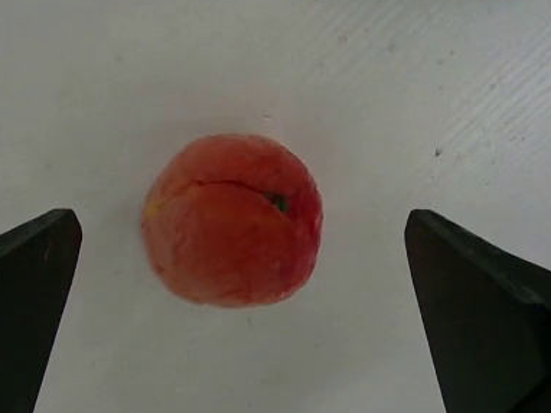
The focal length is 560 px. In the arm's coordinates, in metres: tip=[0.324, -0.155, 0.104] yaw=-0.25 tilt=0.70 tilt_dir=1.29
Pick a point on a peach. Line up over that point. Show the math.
Peach: pixel (232, 241)
Going straight down, the gripper lands at: (241, 190)
Offset right in the picture ≈ -0.003 m
Offset up in the picture ≈ -0.016 m
Picture right, in the arm's axes = (cos(yaw), sin(yaw)) = (cos(-0.25), sin(-0.25)) = (0.969, -0.247)
Picture up, in the arm's axes = (-sin(yaw), cos(yaw)) = (0.247, 0.969)
Move = offset right * picture right + offset up * picture up = -0.003 * (0.969, -0.247) + (-0.016) * (0.247, 0.969) = (-0.007, -0.015) m
New position = tip + move = (0.324, -0.155) + (-0.007, -0.015) = (0.317, -0.170) m
Distance to move = sqrt((-0.007)^2 + (-0.015)^2) = 0.017 m
Lined up before the move (within 0.02 m)? 0.017 < 0.02, so yes
